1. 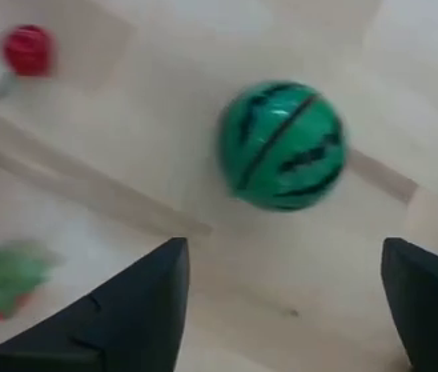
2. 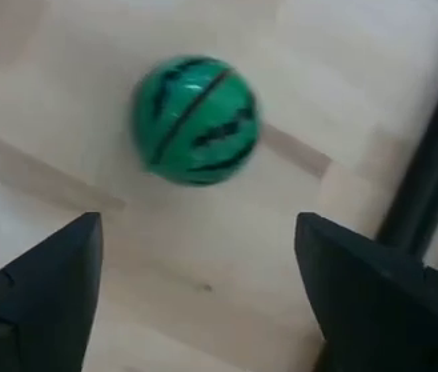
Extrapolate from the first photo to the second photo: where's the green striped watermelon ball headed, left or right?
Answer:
left
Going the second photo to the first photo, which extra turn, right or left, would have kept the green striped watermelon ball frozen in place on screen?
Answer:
right
